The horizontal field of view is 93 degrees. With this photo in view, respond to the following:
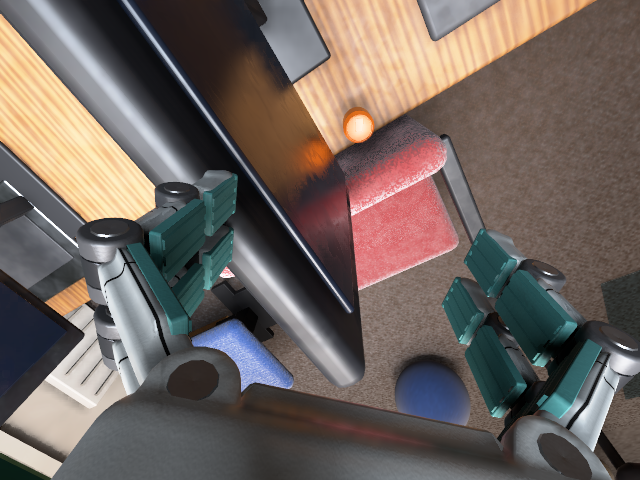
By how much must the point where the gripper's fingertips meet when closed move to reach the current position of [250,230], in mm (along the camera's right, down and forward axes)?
(-50, -9, 12)

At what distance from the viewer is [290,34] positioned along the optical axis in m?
0.567

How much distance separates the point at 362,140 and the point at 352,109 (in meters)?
0.073

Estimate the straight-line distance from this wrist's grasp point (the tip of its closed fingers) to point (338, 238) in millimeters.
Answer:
121

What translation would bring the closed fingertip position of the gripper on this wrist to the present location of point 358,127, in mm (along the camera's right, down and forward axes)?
(59, -216, 425)

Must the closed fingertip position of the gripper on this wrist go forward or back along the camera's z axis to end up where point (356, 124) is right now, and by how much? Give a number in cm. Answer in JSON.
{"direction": "forward", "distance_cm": 42.3}

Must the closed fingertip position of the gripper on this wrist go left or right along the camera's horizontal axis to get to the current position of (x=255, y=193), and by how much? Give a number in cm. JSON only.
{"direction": "left", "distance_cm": 5.2}

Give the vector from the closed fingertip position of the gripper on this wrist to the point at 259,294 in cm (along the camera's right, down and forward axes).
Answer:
(-4.8, 2.8, 2.7)

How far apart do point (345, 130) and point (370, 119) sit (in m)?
0.050

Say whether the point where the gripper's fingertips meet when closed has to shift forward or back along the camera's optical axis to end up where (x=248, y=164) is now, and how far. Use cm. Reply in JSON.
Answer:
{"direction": "forward", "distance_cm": 2.1}

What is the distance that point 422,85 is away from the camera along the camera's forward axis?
61.1 centimetres

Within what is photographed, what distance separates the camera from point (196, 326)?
2.056 meters

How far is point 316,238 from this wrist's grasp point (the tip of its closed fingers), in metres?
0.068

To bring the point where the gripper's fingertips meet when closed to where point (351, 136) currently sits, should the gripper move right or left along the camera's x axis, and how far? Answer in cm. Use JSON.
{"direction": "right", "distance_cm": 4.7}

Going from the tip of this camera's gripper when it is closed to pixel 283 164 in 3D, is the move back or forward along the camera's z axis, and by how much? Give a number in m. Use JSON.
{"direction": "forward", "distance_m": 0.075}

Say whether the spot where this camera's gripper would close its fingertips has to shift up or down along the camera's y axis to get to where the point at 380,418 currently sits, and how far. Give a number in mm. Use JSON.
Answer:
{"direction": "down", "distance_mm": 27}

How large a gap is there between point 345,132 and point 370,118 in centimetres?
5.3

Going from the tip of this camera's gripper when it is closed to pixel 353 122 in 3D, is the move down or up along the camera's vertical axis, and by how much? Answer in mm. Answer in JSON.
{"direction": "up", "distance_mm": 224}

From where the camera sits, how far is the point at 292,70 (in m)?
0.596

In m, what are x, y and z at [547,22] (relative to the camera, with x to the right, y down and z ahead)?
(0.413, -0.395, 0.552)
